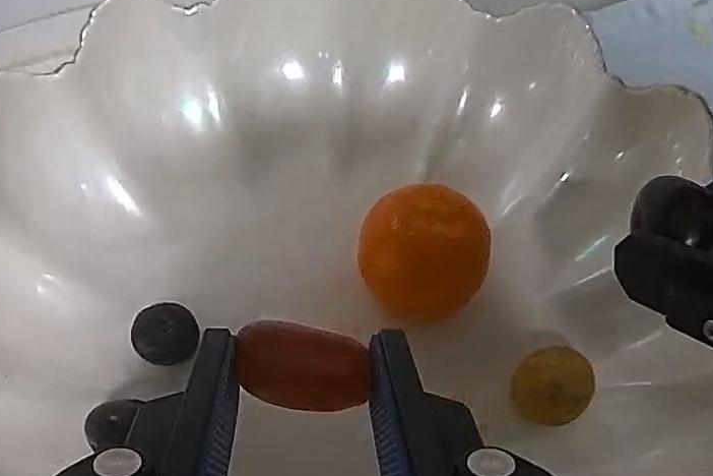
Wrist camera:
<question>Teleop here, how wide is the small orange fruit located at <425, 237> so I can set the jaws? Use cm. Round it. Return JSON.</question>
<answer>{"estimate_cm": 4}</answer>
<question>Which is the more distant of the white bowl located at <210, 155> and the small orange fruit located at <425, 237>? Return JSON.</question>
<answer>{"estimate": "white bowl"}</answer>
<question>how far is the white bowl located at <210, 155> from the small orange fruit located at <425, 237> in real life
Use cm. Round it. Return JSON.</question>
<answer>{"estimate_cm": 9}</answer>
